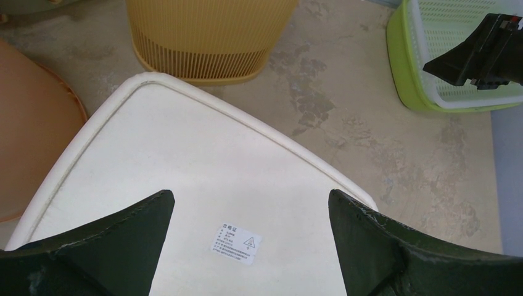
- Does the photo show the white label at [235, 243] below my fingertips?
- Yes
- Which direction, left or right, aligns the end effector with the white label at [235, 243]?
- Left
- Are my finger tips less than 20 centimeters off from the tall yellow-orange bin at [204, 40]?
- No
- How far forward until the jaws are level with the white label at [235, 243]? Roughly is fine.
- 3 centimeters
